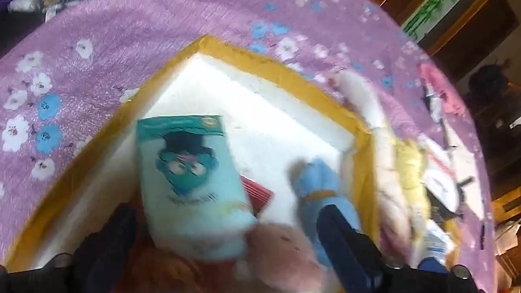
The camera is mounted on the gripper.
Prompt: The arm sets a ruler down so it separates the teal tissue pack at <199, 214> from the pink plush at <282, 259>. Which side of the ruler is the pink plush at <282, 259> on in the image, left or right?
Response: right

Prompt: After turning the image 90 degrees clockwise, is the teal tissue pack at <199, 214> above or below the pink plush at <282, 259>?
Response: above

